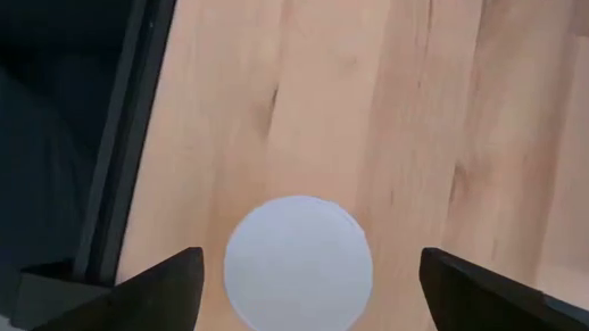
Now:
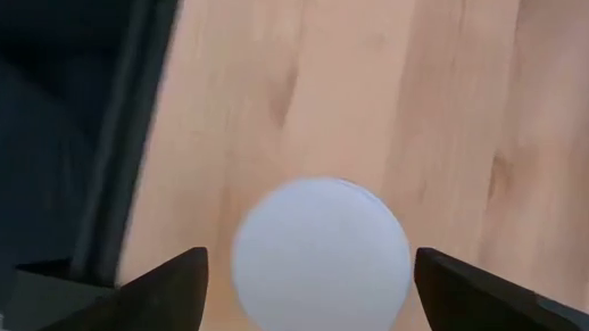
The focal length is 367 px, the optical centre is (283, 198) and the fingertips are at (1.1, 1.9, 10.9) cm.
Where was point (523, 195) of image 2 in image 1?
[480, 198]
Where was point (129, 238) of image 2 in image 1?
[126, 240]
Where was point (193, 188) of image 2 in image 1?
[186, 193]
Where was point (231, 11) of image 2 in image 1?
[218, 35]
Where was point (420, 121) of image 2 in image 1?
[389, 136]
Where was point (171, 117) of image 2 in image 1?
[165, 129]
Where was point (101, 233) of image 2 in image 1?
[101, 236]
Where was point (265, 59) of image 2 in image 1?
[249, 81]
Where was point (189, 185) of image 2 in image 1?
[182, 191]
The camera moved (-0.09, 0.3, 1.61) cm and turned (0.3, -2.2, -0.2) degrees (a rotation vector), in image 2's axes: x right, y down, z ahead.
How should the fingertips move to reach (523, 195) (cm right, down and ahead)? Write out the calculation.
In image 1: (480, 198)
Lens distortion: small
Corrected for the turn = (480, 198) rotated by (-0.3, 2.2, 0.2) degrees = (499, 201)
Disparity in x = 499 - 523 = -24 px
Pixels from centre = 499 - 283 = 216 px
Depth = (focal length × move right - pixels from centre × move ahead) / disparity = (367 × (-0.09) - 216 × 1.61) / (-24) = (-33.03 - 347.76) / (-24) = -380.79 / (-24) = 15.9 cm
Right of the camera = (x - centre x) × depth / focal length = (523 - 283) × 15.9 / 367 = 10.4 cm
Down from the camera = (y - centre y) × depth / focal length = (195 - 198) × 15.9 / 367 = -0.1 cm
From the fingertips = (right, down, depth) - fingertips = (10.4, -0.1, 15.9) - (1.1, 1.9, 10.9) = (9.3, -2.0, 5.0) cm
If I closed now, would that point be between the fingertips? no
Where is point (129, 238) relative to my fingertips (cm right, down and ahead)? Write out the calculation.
In image 1: (126, 240)
Lens distortion: small
Corrected for the turn = (126, 240) rotated by (-0.3, 2.2, 0.2) degrees = (142, 241)
Disparity in x = 142 - 129 = 13 px
Pixels from centre = 142 - 283 = -141 px
Depth = (focal length × move right - pixels from centre × move ahead) / disparity = (367 × (-0.09) - (-141) × 1.61) / 13 = (-33.03 - (-227.01)) / 13 = 193.98 / 13 = 14.9 cm
Right of the camera = (x - centre x) × depth / focal length = (129 - 283) × 14.9 / 367 = -6.3 cm
Down from the camera = (y - centre y) × depth / focal length = (238 - 198) × 14.9 / 367 = 1.6 cm
From the fingertips = (right, down, depth) - fingertips = (-6.3, 1.6, 14.9) - (1.1, 1.9, 10.9) = (-7.4, -0.3, 4.0) cm
If I closed now, would that point be between the fingertips? no
